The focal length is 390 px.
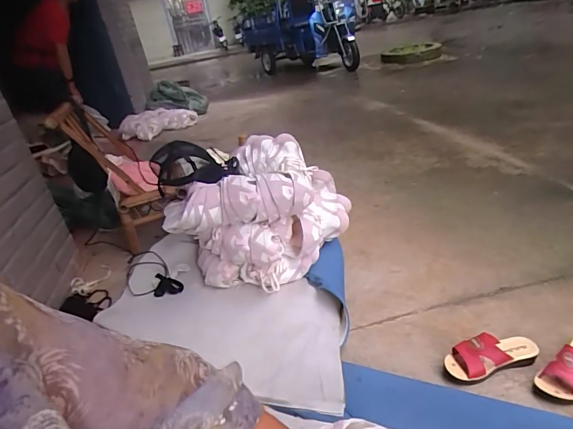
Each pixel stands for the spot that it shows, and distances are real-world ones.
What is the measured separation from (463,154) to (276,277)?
1.407 meters

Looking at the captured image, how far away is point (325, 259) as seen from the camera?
128.9 centimetres

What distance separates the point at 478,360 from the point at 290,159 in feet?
2.508

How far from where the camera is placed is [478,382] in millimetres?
884

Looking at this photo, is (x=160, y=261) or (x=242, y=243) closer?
(x=242, y=243)

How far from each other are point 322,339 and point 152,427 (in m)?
0.839

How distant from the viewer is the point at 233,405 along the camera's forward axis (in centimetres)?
27.0

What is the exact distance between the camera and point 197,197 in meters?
1.147

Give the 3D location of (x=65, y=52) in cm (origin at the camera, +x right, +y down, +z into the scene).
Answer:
(-133.9, -98.3, 236.4)

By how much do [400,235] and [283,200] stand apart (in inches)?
22.57

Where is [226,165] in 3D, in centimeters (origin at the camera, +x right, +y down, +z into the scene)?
(-19.5, -15.7, 125.9)

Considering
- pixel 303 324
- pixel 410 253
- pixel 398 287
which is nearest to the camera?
pixel 303 324

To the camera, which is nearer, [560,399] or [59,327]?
[59,327]

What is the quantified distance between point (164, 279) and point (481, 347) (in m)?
0.958

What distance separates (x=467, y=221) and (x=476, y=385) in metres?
0.763

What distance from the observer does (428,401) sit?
824 millimetres

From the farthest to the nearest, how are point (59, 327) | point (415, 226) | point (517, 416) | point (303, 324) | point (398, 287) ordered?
point (415, 226) → point (398, 287) → point (303, 324) → point (517, 416) → point (59, 327)

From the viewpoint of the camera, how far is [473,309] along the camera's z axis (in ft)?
3.598

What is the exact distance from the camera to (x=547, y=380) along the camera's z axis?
2.787 ft

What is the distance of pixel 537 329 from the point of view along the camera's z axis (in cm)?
100.5

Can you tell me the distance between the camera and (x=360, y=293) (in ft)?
3.998

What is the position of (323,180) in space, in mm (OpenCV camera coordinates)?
(128, -118, 1337)
